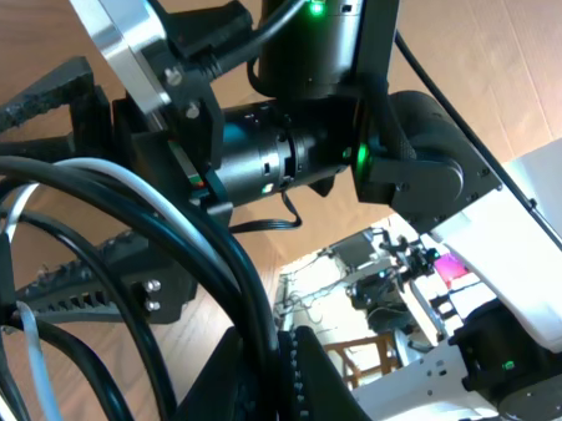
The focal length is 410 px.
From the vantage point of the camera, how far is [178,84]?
0.147m

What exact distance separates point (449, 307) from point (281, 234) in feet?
6.596

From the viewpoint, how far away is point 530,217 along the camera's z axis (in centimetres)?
26.7

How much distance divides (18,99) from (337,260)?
3.560 meters

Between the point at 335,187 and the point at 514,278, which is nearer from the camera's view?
the point at 514,278

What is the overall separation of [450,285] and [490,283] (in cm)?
251.4

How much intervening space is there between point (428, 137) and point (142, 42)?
0.164m

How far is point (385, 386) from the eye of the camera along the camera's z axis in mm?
433

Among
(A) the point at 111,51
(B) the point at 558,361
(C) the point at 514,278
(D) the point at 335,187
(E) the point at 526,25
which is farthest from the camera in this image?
(D) the point at 335,187

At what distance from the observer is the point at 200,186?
0.180 m

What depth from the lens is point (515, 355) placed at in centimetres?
35.5

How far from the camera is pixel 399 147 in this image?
0.220m

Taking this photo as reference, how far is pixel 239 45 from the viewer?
0.494 feet

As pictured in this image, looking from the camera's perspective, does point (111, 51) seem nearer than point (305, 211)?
Yes

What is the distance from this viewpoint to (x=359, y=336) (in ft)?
10.885

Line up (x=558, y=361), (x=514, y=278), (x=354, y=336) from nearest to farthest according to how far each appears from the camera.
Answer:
(x=514, y=278)
(x=558, y=361)
(x=354, y=336)

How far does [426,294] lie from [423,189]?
2.606 meters

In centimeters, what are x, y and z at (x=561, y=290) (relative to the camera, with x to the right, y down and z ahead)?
(20.6, 5.9, 30.1)

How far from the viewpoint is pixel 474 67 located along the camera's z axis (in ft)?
2.623

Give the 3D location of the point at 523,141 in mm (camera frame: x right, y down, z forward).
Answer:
(510, -145, 855)

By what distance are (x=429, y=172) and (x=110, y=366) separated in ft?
1.369

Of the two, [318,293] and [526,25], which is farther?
[318,293]

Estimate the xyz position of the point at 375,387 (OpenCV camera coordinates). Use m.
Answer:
(0.103, 0.193, 0.442)
